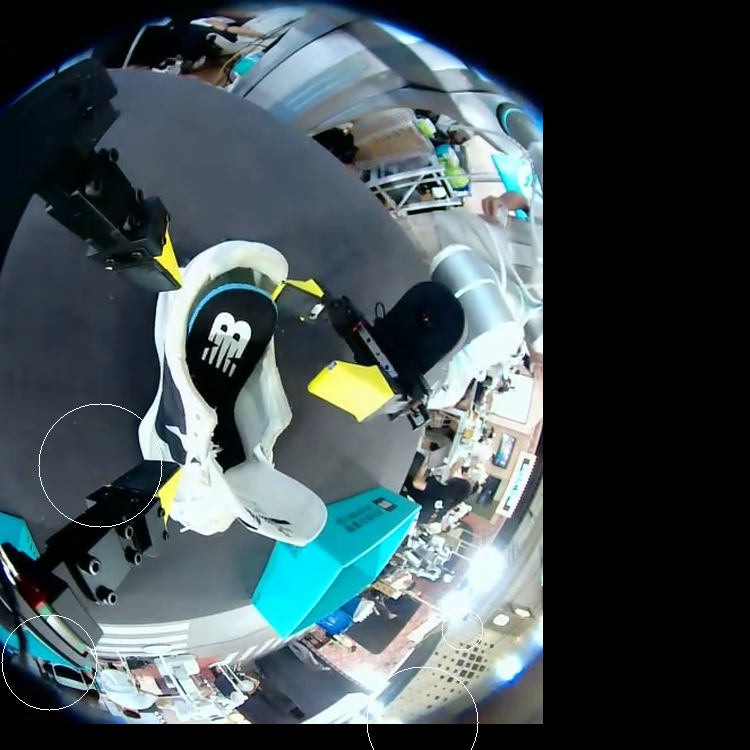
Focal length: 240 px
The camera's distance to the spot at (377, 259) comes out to 37 cm.
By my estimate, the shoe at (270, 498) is 14 cm from the camera.
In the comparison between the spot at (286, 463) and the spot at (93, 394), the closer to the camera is the spot at (93, 394).
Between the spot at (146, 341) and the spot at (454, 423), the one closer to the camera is the spot at (146, 341).
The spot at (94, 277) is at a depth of 16 cm.
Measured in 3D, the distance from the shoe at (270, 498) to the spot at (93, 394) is 18 cm.
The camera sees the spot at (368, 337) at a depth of 19 cm.
